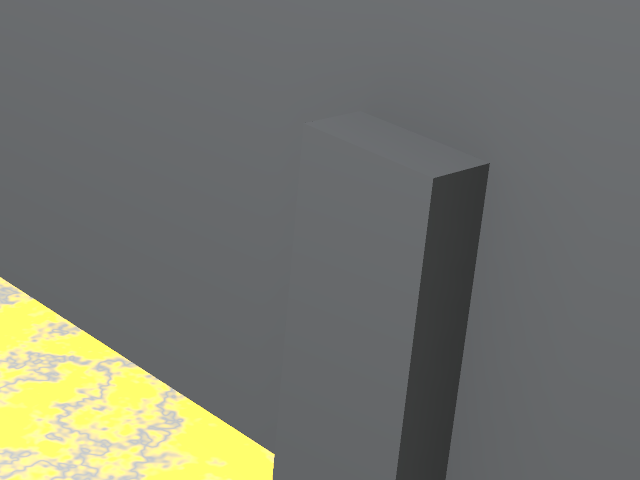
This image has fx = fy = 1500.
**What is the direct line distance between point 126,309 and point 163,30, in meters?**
Roughly 0.121m.

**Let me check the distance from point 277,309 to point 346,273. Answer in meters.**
Roughly 0.076m.

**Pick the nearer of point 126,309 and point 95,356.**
Point 126,309.

